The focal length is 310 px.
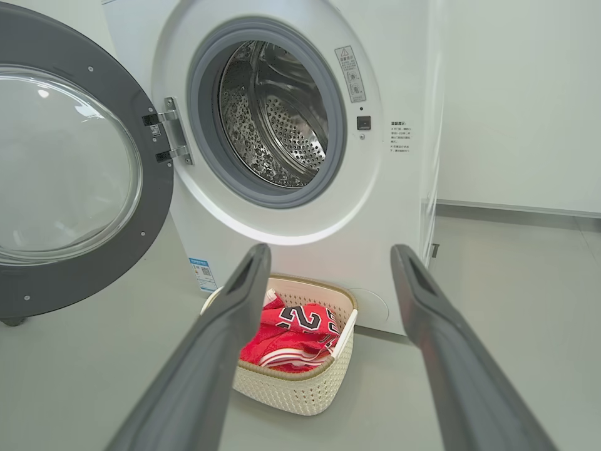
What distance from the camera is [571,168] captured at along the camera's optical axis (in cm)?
89.4

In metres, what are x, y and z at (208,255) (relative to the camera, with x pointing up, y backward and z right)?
(-0.076, -0.785, -0.237)

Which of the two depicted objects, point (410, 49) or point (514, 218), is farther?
point (514, 218)

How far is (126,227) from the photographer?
58.9cm

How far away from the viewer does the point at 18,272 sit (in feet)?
1.541

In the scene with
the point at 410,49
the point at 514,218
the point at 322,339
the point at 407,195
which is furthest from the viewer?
the point at 514,218

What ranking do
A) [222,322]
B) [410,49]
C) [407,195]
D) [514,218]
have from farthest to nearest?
[514,218] → [407,195] → [410,49] → [222,322]

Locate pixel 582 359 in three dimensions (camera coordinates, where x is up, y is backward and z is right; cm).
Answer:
(-27.1, -55.9, 57.1)

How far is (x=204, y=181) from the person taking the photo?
699 millimetres

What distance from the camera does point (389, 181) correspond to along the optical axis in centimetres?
49.9

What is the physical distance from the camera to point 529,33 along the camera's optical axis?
0.815 m

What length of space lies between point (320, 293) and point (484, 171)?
746mm

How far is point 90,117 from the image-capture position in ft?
1.750

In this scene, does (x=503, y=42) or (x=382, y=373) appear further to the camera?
(x=503, y=42)

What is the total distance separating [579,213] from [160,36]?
4.080 ft

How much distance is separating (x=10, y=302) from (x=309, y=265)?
1.644ft

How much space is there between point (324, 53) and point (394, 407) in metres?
0.617

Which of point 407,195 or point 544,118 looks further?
point 544,118

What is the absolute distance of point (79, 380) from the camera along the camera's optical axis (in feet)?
2.248

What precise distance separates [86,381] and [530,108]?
137.5 cm

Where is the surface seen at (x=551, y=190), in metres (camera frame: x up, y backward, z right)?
(0.114, -0.943, 0.804)

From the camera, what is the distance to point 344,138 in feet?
1.715

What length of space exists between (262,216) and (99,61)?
383 mm
